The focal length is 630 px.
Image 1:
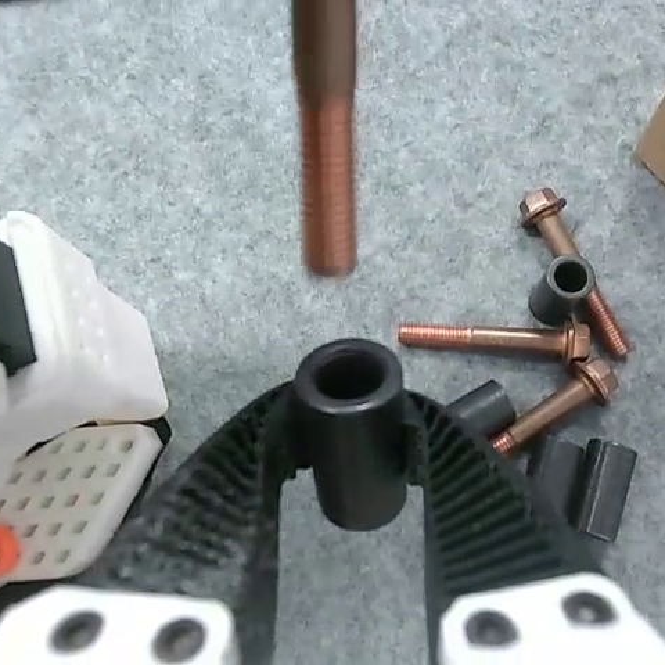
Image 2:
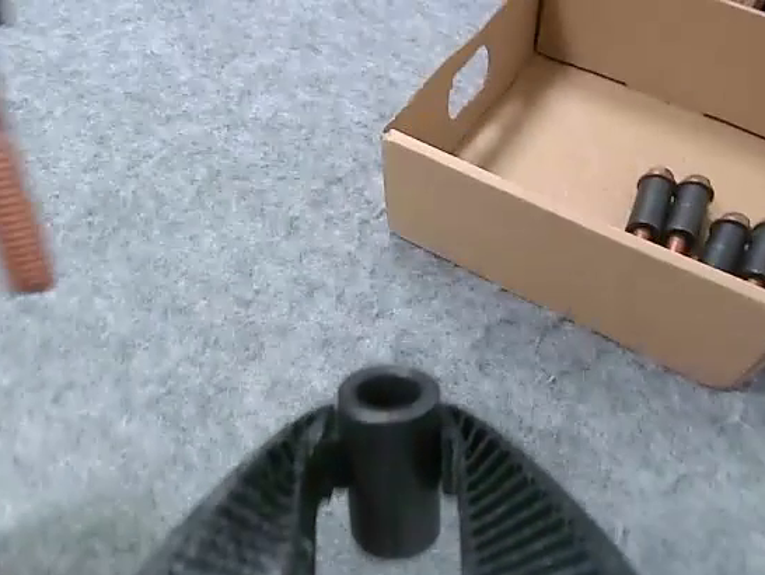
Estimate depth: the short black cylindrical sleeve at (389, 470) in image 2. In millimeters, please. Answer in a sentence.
The photo places the short black cylindrical sleeve at (389, 470) in image 2 at a depth of 121 mm.

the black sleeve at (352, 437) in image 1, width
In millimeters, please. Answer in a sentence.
Width-wise, the black sleeve at (352, 437) in image 1 comes in at 22 mm.

